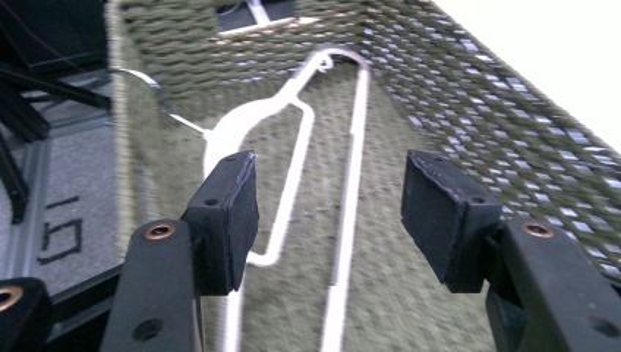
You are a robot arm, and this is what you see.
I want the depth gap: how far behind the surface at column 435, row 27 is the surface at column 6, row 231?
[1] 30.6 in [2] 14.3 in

[1]

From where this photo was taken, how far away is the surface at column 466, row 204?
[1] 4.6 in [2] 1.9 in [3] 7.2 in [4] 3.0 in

[4]

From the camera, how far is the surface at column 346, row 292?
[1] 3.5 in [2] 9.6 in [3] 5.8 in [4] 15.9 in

[2]

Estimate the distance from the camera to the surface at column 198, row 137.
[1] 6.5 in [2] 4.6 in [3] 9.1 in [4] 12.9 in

[4]

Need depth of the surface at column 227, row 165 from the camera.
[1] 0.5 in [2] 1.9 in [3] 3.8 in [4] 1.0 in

[3]

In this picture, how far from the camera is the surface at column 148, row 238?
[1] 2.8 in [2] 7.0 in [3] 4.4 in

[1]

